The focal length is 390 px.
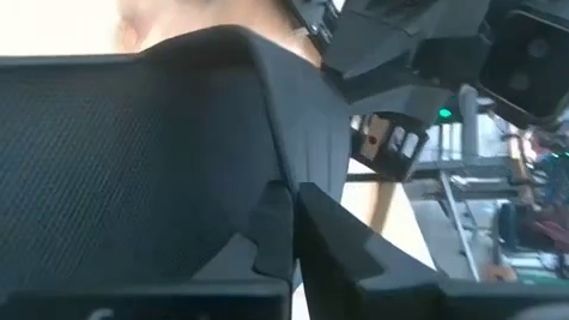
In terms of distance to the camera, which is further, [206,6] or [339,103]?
[206,6]

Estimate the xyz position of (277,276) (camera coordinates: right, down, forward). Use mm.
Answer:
(-1, 17, 58)

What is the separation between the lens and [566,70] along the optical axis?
0.190m

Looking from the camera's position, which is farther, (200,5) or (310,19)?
(310,19)

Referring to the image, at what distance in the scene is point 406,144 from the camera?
0.805ft

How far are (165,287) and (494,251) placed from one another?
4.478 meters

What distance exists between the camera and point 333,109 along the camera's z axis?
153 mm

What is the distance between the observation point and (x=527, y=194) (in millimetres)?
3602

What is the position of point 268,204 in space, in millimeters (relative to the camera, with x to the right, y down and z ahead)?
(-4, 10, 86)

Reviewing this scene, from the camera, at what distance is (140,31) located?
29.4 cm

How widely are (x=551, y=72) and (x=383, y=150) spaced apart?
0.307ft

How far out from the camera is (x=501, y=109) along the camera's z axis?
212 mm

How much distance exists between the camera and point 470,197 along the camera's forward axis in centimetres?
372.9

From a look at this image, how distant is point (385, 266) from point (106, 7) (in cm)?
28.3

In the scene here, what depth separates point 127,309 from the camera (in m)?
0.034

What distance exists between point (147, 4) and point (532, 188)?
3.981 meters

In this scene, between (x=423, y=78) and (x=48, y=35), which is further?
(x=48, y=35)

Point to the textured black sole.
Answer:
(56, 163)
